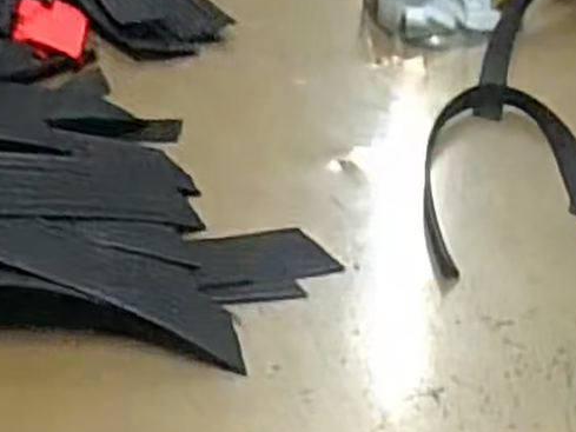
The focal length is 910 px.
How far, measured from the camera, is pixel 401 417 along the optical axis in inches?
15.54

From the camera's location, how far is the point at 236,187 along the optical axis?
1.609 feet

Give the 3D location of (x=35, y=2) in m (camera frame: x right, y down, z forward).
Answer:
(-0.143, -0.122, 0.568)

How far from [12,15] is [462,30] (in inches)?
10.26

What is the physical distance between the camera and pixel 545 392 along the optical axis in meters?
0.397

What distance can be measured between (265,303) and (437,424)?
0.103 metres

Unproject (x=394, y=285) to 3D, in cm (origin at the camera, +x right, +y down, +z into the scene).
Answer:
(5.2, 3.4, 43.9)

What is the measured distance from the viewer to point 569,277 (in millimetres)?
438

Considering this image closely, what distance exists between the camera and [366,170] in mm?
491

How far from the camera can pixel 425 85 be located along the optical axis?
52.9 centimetres

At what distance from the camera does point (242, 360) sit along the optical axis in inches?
16.45

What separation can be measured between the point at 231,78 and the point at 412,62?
10.7cm

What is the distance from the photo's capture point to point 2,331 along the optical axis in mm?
431

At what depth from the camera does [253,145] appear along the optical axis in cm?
51.2

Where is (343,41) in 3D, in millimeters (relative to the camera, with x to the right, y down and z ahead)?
(35, -104, 562)
